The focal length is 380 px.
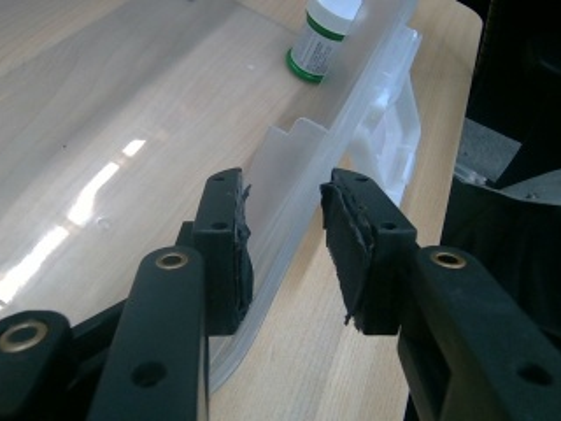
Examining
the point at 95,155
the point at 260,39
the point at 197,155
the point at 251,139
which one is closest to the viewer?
the point at 95,155

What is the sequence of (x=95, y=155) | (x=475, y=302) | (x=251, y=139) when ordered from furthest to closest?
1. (x=251, y=139)
2. (x=95, y=155)
3. (x=475, y=302)

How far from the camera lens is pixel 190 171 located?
0.707 feet

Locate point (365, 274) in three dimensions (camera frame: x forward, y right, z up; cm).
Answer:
(8.5, 1.8, -1.4)

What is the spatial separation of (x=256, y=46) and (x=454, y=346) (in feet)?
0.933

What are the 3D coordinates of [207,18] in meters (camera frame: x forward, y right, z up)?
(0.297, -0.058, 0.152)

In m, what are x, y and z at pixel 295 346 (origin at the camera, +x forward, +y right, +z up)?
(0.184, 0.007, -0.065)

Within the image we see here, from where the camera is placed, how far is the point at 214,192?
0.099 meters

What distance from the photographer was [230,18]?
306 mm

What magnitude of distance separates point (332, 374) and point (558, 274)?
0.180 metres

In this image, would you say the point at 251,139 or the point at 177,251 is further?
the point at 251,139

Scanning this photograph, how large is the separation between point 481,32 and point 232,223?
1.573 feet

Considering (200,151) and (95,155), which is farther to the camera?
(200,151)

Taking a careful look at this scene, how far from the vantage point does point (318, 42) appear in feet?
0.868

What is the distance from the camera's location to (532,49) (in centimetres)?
37.3

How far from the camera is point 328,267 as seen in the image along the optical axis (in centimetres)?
21.3

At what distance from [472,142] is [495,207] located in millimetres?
1191

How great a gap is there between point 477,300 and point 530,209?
335 millimetres

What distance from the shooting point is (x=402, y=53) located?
15.6 centimetres

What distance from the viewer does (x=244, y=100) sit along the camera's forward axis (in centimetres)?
26.0

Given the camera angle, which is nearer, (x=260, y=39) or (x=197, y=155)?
(x=197, y=155)

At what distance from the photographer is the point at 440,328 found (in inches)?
2.54

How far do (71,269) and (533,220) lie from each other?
0.340 m
